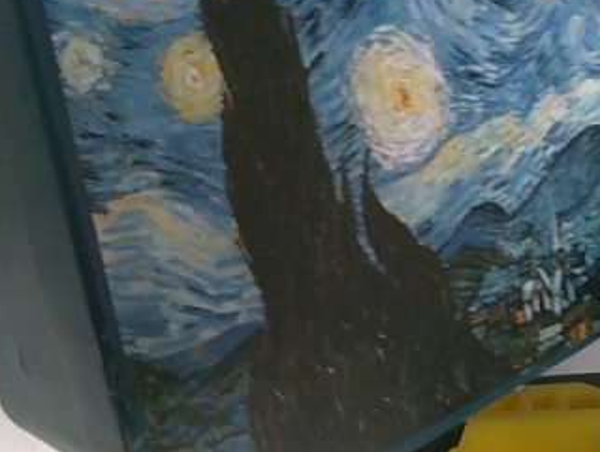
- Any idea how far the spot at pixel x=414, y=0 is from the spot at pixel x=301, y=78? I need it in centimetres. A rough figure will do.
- About 3 cm.
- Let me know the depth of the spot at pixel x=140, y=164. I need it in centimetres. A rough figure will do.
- About 9 cm.
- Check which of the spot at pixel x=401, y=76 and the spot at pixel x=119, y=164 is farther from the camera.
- The spot at pixel x=401, y=76.
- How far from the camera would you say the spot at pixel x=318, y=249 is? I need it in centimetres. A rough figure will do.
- About 11 cm.
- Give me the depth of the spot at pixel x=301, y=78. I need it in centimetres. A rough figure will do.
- About 10 cm.
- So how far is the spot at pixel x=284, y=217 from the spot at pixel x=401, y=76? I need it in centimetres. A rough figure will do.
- About 3 cm.
